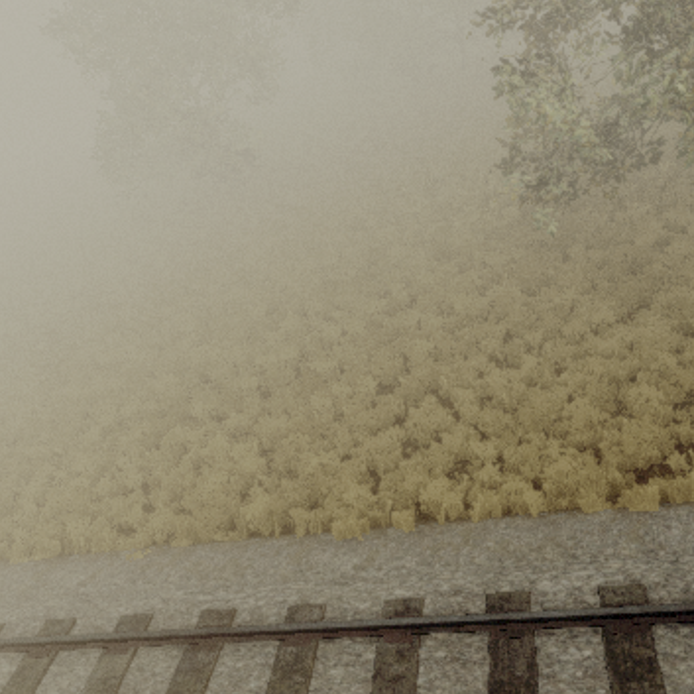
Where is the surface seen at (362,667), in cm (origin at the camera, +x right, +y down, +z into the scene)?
(20, 400, 747)

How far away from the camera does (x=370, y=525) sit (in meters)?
10.4

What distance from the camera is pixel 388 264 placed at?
19095 millimetres

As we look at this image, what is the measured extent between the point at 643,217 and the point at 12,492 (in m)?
17.0

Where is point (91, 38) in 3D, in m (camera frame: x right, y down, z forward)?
(-10.00, -12.03, 27.03)

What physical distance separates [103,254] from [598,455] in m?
25.2

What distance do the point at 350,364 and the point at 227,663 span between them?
785 cm

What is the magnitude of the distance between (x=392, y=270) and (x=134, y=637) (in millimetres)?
12777

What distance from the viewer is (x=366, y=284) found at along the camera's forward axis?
59.4 ft

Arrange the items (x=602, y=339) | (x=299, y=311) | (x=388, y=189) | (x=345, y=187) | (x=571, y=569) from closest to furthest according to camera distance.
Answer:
1. (x=571, y=569)
2. (x=602, y=339)
3. (x=299, y=311)
4. (x=388, y=189)
5. (x=345, y=187)

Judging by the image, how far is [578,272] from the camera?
1472 centimetres

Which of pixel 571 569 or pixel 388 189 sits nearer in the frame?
pixel 571 569

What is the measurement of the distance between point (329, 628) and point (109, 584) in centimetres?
455

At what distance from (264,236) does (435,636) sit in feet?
66.0

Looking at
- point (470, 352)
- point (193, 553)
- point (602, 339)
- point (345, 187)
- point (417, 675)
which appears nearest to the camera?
point (417, 675)

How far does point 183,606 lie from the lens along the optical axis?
928 centimetres

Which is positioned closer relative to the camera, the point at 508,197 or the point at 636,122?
the point at 636,122

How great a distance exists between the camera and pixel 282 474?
12.4 m

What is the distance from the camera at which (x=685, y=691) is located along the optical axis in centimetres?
605

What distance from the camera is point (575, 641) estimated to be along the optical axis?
6.89 meters

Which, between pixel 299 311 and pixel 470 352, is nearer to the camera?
pixel 470 352

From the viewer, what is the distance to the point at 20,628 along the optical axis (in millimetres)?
9966
